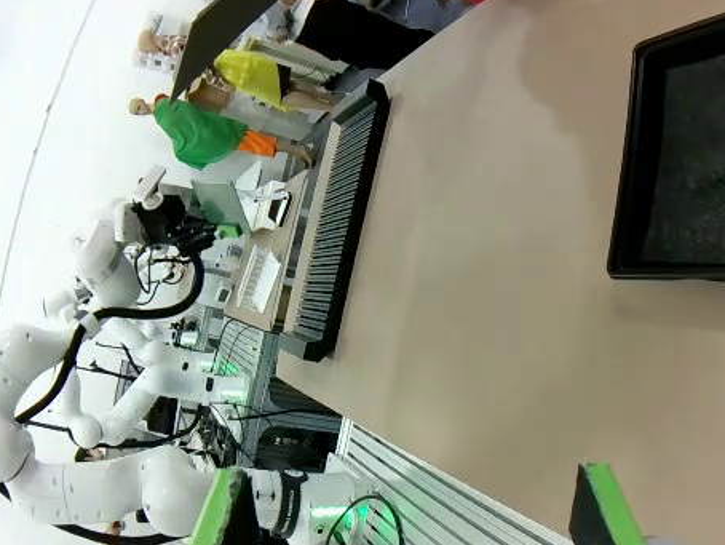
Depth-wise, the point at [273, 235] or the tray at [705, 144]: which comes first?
tray at [705, 144]
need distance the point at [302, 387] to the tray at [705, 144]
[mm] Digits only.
829
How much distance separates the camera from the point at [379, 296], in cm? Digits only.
80.9
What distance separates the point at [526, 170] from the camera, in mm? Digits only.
556
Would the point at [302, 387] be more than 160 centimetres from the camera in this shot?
no
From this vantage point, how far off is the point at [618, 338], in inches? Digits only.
15.5
